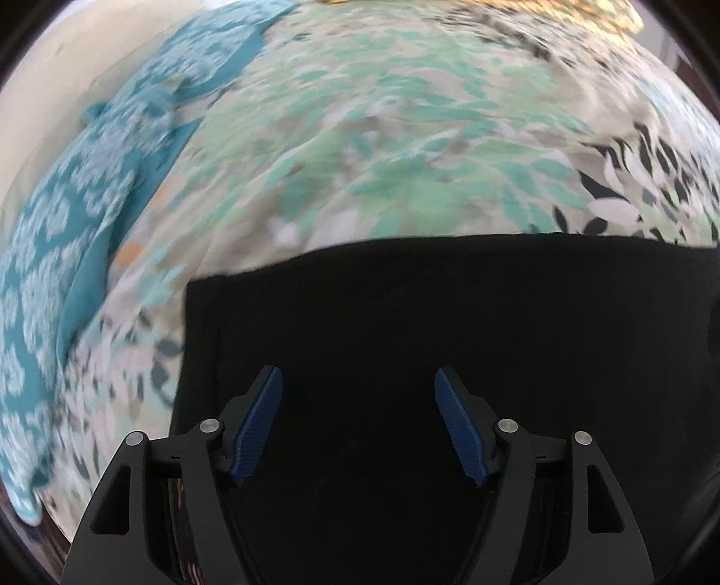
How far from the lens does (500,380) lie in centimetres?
11.6

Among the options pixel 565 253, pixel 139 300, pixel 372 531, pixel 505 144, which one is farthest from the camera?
pixel 139 300

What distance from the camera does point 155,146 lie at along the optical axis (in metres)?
0.27

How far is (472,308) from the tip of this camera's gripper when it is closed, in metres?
0.07

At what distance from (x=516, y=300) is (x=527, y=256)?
2.9 cm

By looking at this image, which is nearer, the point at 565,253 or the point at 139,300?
the point at 565,253

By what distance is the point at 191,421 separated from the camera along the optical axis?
0.427ft

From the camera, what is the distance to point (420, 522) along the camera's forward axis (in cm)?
9.9

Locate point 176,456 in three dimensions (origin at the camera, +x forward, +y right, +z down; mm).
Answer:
(60, -55, 48)

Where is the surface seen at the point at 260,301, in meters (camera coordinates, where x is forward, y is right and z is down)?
(0.154, -0.055, 0.002)

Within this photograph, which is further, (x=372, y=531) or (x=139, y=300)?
(x=139, y=300)

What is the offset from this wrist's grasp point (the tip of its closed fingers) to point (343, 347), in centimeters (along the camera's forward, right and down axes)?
(0.5, -0.6, -1.0)

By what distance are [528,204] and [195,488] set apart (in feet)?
0.71

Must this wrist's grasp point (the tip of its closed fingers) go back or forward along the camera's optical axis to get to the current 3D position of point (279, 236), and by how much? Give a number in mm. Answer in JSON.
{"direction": "forward", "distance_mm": 52}

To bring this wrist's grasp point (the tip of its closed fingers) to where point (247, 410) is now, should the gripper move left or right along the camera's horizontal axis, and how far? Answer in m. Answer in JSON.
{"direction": "left", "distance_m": 0.036}

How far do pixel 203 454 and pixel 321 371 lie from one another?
79 mm

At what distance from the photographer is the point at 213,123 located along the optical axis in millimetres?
278

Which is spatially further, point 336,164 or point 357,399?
point 336,164

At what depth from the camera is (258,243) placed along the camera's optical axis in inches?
7.28

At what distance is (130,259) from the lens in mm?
224

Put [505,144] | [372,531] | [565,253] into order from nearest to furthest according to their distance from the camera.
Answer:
[372,531], [565,253], [505,144]

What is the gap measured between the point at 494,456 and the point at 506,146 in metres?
0.21

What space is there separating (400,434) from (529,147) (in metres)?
0.22

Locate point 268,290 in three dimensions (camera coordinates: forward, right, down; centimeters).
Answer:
(15.6, -5.1, -0.4)

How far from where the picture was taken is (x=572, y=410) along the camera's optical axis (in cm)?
10.1

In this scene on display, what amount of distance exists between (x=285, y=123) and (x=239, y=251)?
146mm

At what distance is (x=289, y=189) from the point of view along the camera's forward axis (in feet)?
0.64
